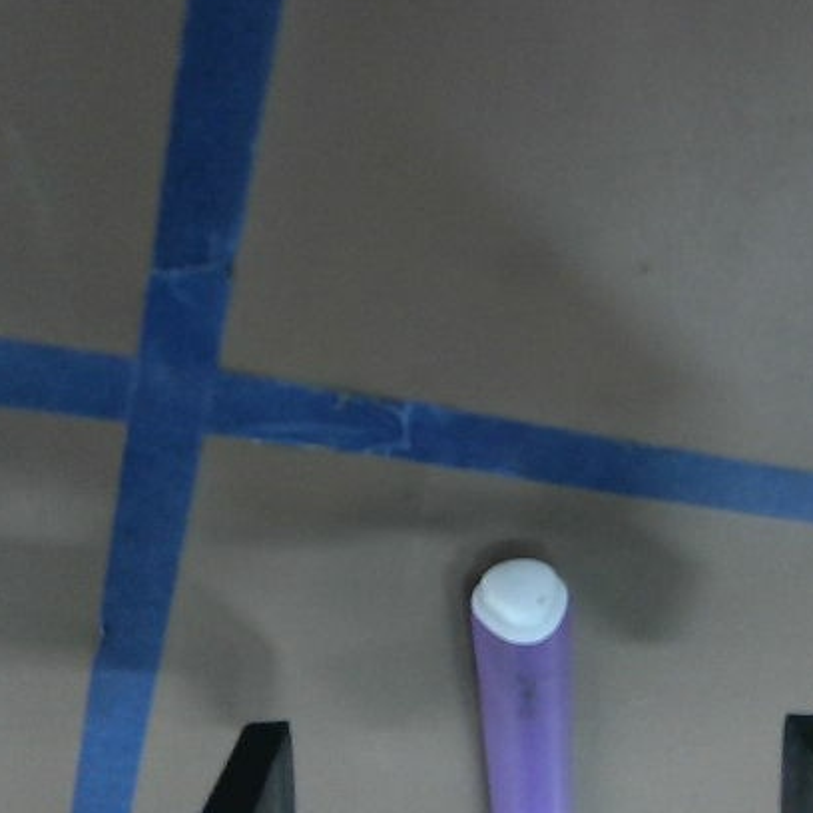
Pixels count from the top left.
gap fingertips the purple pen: 1.1 cm
